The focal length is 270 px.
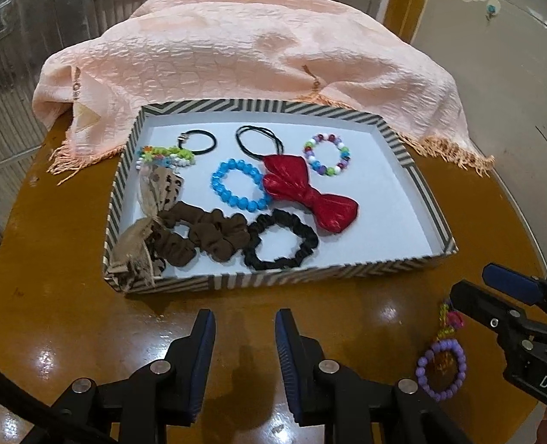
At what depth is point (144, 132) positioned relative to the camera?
0.28 m

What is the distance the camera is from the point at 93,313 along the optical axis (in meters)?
0.18

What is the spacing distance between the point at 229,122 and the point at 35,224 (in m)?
0.27

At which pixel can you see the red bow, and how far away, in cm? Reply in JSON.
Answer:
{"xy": [306, 194], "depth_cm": 25.1}

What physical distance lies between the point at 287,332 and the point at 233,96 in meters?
0.37

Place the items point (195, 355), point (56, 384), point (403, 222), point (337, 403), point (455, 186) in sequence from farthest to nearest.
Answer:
point (455, 186)
point (403, 222)
point (56, 384)
point (195, 355)
point (337, 403)

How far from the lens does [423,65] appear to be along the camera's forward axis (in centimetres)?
33.4

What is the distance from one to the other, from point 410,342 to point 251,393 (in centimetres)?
15.3

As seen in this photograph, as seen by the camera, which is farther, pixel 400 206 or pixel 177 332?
pixel 400 206

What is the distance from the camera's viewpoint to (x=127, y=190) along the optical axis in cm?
22.6

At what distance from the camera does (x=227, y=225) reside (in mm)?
216

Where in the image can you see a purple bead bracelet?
(440, 369)

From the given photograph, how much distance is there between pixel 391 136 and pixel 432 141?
0.478 feet

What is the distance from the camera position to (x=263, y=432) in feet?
0.49

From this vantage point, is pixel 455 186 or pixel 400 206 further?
pixel 455 186

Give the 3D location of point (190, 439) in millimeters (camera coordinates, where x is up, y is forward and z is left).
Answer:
(-157, 137, 57)

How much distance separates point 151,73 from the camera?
0.30 meters

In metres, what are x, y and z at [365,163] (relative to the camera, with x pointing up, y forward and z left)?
(0.078, 0.330, -0.122)

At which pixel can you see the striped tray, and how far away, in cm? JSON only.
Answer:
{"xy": [276, 280], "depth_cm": 20.1}

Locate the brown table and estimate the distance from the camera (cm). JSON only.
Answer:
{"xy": [74, 338], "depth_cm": 15.9}

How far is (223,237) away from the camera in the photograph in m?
0.22
